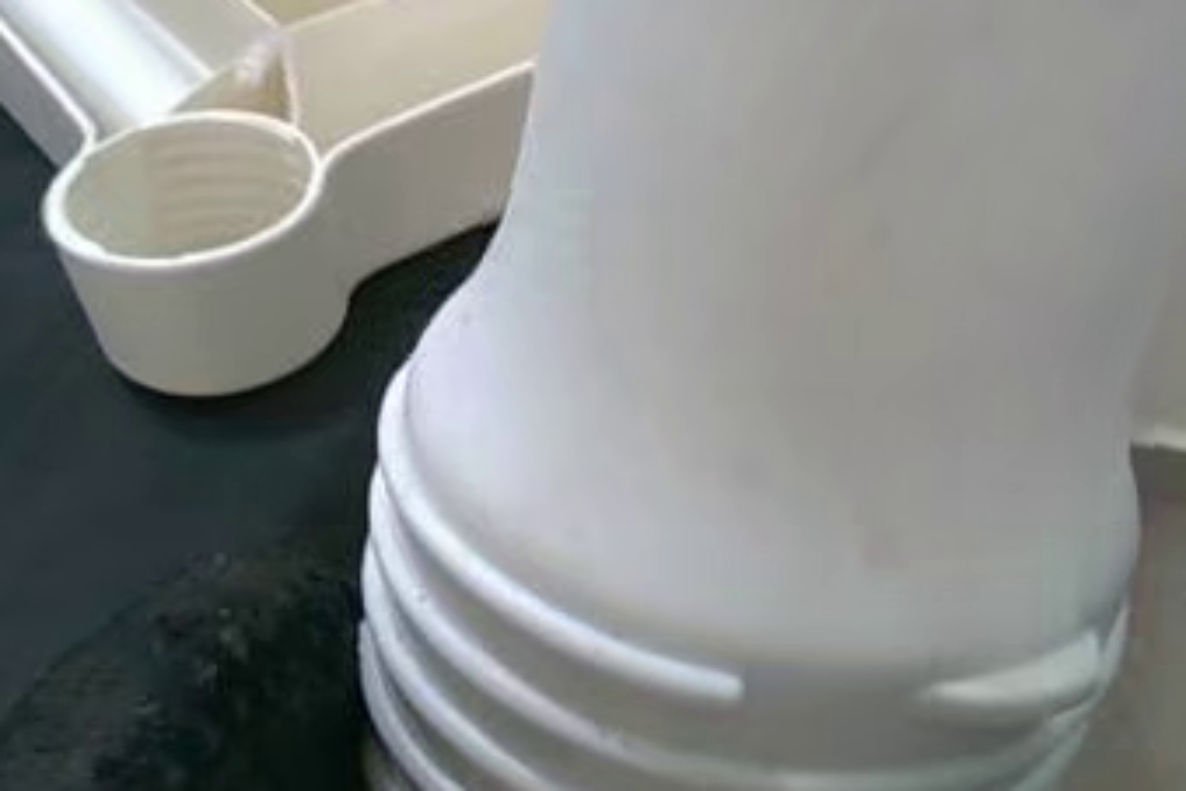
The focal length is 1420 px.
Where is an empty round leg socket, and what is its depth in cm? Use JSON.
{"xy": [201, 225], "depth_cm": 30.4}
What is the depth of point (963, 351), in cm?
7.1
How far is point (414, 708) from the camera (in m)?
0.083
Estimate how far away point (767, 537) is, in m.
0.073
